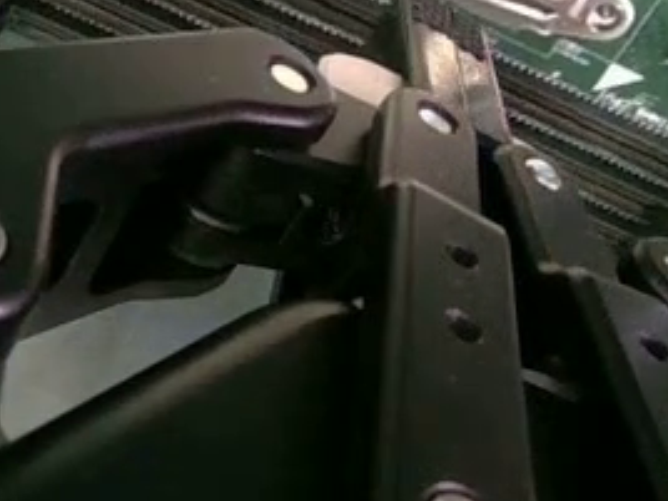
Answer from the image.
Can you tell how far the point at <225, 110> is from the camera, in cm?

10.2 centimetres.

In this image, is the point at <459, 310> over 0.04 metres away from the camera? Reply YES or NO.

YES

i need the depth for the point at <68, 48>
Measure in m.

I'd say 0.098 metres.

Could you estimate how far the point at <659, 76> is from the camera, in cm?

The point at <659, 76> sits about 17.6 centimetres away.

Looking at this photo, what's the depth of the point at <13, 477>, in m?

Close to 0.065 metres.

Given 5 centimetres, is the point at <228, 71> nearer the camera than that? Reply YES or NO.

NO

